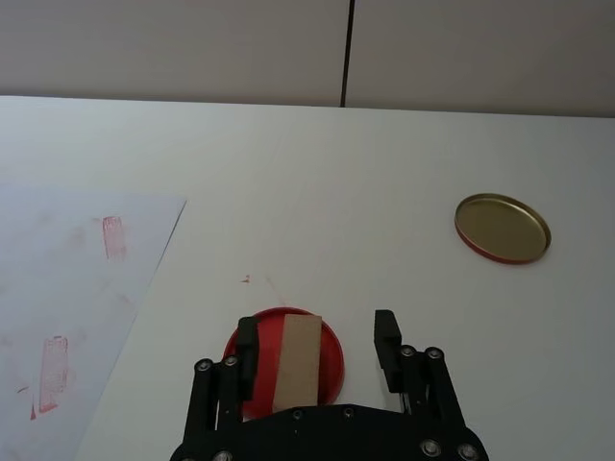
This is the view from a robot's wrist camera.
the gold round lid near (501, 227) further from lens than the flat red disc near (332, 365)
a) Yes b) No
a
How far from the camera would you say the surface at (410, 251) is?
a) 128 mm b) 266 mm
b
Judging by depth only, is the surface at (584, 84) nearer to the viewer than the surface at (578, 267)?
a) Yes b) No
b
